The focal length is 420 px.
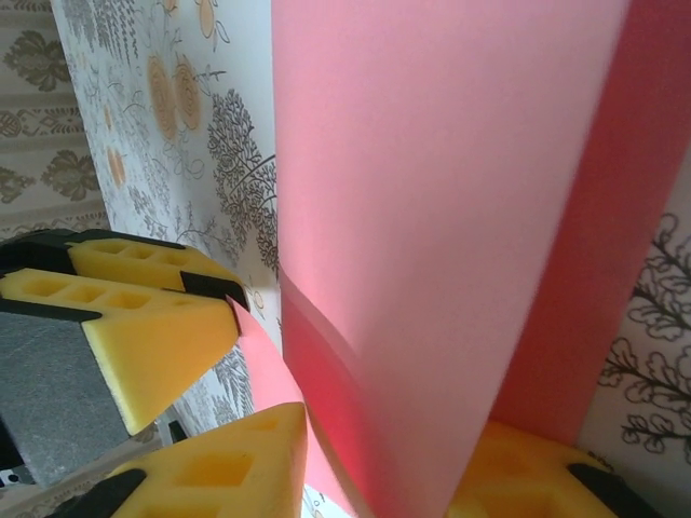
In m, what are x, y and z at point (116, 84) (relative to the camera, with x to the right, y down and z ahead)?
(-0.158, -0.118, 0.282)

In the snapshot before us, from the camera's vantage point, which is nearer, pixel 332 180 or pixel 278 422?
pixel 278 422

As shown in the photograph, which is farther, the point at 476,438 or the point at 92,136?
the point at 92,136

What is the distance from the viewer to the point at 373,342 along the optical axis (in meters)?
0.095

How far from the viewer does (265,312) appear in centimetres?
16.8

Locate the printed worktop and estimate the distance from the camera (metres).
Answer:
(231, 141), 0.151 metres

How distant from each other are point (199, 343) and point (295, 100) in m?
0.074

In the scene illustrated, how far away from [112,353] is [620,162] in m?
0.115

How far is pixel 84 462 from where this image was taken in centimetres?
11.7

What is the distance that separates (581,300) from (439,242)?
0.025 meters

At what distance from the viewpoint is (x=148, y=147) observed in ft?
0.836

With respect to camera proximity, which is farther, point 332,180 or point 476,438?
point 332,180

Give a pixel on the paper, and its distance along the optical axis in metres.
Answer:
[432,215], 0.077 metres

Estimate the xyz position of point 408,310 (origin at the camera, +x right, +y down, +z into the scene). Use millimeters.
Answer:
(12, 10, 85)

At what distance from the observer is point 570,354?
0.065 metres

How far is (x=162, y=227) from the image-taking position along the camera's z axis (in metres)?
0.280

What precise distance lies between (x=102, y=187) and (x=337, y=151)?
1.593 feet

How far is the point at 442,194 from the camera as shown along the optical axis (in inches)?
2.93

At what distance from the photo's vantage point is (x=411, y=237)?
8.2 centimetres
